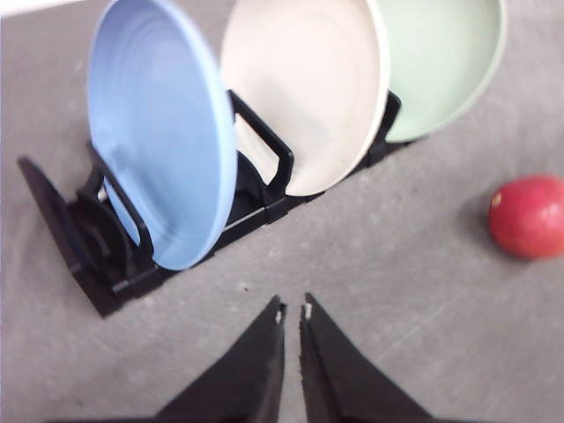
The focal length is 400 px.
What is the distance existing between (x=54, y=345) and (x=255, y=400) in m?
0.309

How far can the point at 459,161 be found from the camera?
477 mm

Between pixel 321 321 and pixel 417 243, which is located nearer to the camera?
pixel 321 321

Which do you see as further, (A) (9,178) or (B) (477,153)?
(B) (477,153)

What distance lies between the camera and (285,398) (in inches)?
11.91

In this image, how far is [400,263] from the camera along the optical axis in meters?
0.380

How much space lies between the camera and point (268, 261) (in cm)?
37.4

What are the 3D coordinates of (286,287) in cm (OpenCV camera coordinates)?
(-0.6, 6.9, 35.8)

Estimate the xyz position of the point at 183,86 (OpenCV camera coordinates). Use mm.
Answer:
(-80, -91, 294)

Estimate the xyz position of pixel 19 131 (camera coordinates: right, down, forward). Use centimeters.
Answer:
(-30.3, -8.8, 44.5)

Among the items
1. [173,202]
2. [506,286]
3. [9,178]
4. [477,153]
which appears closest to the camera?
[173,202]

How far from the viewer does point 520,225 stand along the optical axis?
36.0 cm

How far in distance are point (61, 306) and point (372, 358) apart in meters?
0.259

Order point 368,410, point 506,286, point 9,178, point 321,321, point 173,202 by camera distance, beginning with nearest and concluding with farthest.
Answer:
point 368,410, point 321,321, point 173,202, point 506,286, point 9,178

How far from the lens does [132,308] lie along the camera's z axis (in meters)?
0.338

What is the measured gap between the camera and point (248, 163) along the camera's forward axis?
39.5 cm

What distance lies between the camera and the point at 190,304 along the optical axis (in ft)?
1.129

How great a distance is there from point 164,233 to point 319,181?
145 millimetres

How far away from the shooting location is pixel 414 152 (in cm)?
47.9

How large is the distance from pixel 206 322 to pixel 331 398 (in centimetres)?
27.9

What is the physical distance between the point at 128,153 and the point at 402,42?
1.051 feet

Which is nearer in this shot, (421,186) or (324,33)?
(324,33)
